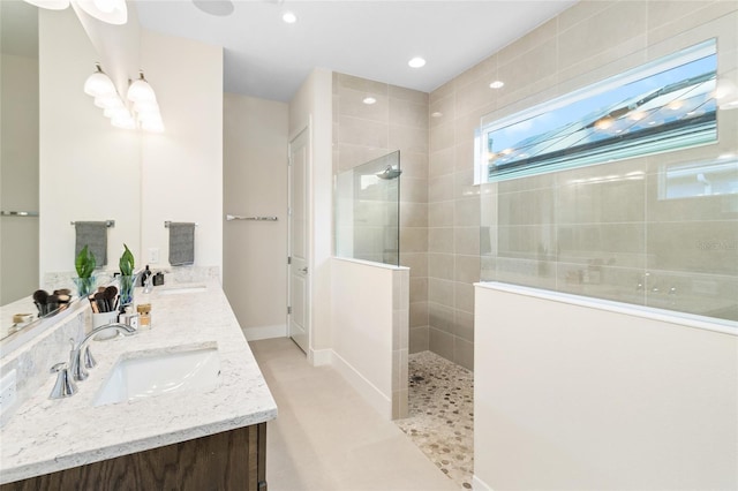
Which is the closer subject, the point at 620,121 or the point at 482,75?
the point at 620,121

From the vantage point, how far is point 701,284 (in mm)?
1042

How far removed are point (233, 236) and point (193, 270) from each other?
117cm

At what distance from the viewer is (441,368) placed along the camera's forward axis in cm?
323

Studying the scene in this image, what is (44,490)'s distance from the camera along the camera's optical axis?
0.64m

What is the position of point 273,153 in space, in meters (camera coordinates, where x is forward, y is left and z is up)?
(3.99, 1.14, 1.10)

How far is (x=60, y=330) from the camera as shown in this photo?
1.07 metres

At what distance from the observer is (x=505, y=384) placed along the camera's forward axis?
1473 millimetres

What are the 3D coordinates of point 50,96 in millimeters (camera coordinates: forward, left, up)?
(1042, 995, 466)

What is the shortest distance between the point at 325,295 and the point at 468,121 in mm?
2152

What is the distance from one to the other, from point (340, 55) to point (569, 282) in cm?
262

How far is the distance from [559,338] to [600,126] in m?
0.88

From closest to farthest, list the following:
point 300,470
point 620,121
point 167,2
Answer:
point 620,121
point 300,470
point 167,2

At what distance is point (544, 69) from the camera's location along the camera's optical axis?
2.45 m

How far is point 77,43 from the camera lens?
1.23 meters

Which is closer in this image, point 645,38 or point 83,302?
point 83,302

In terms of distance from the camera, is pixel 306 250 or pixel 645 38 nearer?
pixel 645 38

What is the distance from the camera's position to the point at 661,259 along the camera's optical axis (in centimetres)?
118

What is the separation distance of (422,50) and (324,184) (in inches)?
57.0

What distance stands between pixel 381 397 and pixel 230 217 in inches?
101

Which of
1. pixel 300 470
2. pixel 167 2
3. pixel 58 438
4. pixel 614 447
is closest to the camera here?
pixel 58 438

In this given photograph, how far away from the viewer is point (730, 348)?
33.5 inches

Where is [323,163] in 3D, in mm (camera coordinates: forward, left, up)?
(3229, 441, 798)
